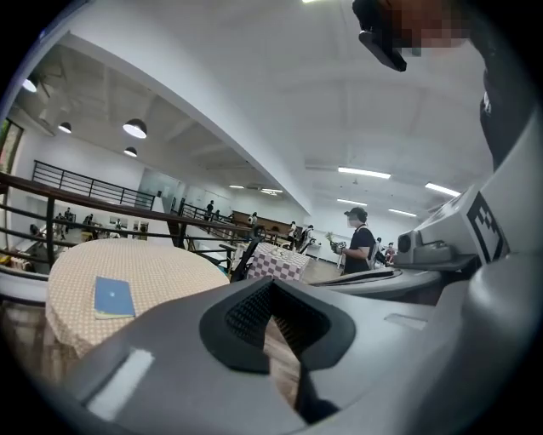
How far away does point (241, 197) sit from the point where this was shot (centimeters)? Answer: Around 767.0 centimeters.
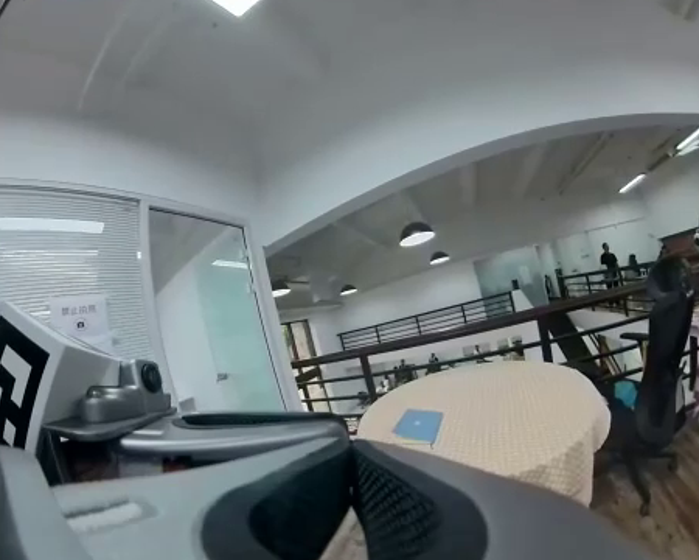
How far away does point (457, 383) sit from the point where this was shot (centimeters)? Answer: Around 111.9 centimeters.
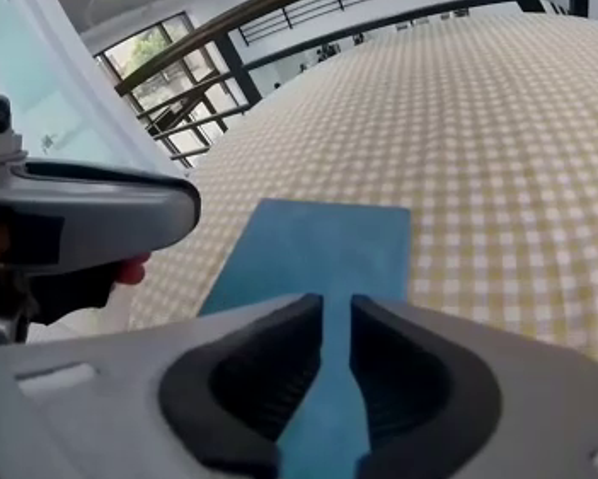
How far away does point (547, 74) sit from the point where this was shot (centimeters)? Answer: Around 20.2 centimeters.
